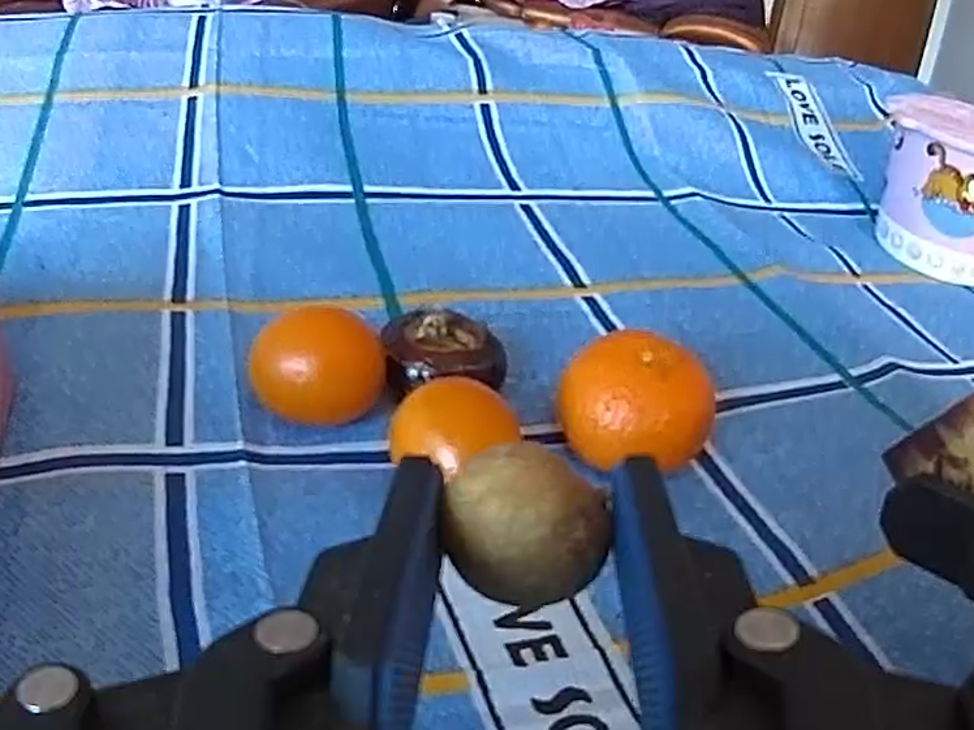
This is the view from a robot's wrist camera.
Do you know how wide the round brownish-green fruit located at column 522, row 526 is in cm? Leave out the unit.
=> 2.5
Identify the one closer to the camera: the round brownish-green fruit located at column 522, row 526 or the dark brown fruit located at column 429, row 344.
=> round brownish-green fruit
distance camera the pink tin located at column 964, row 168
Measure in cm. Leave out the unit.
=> 36.7
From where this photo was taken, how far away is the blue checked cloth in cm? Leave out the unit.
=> 32.5
